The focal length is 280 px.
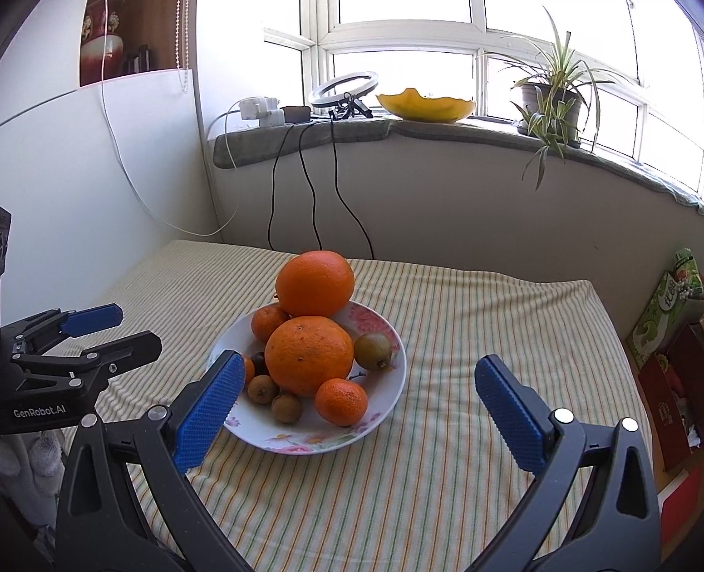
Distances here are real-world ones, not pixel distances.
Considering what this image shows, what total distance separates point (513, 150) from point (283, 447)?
0.518 metres

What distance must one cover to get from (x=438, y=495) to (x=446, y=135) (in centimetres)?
49.1

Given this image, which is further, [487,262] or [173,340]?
[487,262]

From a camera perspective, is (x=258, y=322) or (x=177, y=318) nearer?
(x=258, y=322)

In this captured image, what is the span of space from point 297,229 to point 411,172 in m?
0.265

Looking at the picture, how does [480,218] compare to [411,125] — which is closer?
[411,125]

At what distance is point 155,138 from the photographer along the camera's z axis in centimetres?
42.3

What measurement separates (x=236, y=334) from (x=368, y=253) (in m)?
0.387

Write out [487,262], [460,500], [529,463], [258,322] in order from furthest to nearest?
[487,262] → [258,322] → [460,500] → [529,463]

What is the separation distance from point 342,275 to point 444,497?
20.5 centimetres

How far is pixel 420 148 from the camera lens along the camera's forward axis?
43.3cm

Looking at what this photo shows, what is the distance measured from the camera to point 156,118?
40.4 centimetres

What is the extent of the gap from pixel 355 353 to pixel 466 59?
1253mm

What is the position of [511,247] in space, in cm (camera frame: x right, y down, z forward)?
(31.2, -7.3, 48.1)

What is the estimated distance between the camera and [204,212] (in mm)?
627

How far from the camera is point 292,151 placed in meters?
0.494

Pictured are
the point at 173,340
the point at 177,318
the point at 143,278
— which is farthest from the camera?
the point at 143,278

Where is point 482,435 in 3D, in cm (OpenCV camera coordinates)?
(10.5, 12.3, 18.7)

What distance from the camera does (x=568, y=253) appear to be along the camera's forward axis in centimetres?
44.4

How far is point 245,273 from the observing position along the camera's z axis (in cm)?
40.1

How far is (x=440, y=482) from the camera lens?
0.529 ft

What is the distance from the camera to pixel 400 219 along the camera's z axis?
1.716 ft

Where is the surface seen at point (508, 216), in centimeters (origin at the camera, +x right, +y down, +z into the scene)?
(29.0, -12.6, 45.0)
